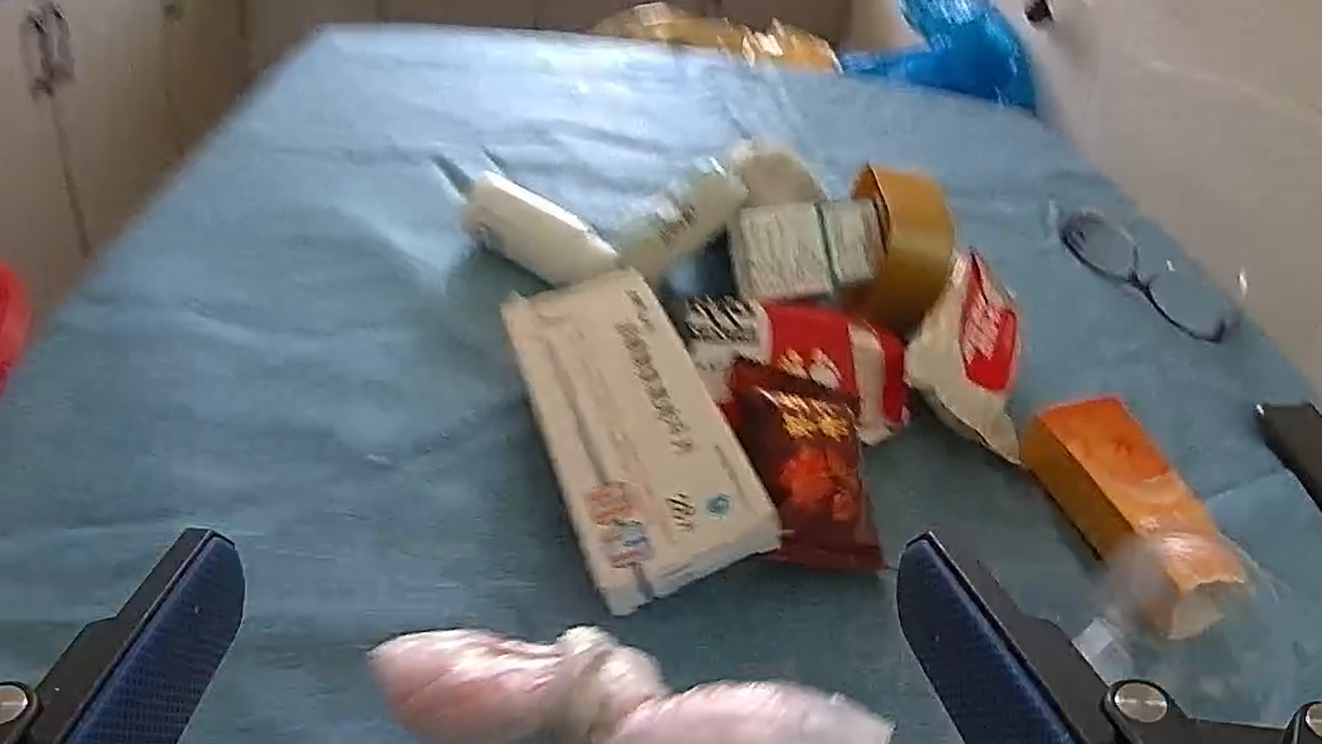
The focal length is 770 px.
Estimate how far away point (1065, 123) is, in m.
0.787
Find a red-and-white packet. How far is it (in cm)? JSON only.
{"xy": [811, 339], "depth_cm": 25.8}
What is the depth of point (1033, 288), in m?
0.383
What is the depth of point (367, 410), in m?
0.255
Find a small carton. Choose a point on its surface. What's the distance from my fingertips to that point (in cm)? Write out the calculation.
Where the fingertips would meet: at (568, 510), depth ~ 13.1 cm
Small carton: at (664, 493), depth ~ 20.0 cm
Forward = object depth - fingertip depth = 20.0 - 13.1 = 6.9 cm
Right of the fingertips ~ 2.5 cm
Down from the fingertips ~ 1.4 cm
Distance = sqrt(forward**2 + right**2 + down**2) = sqrt(6.9**2 + 2.5**2 + 1.4**2) = 7.5 cm
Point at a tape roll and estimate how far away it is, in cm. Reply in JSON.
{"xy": [915, 265], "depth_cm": 28.4}
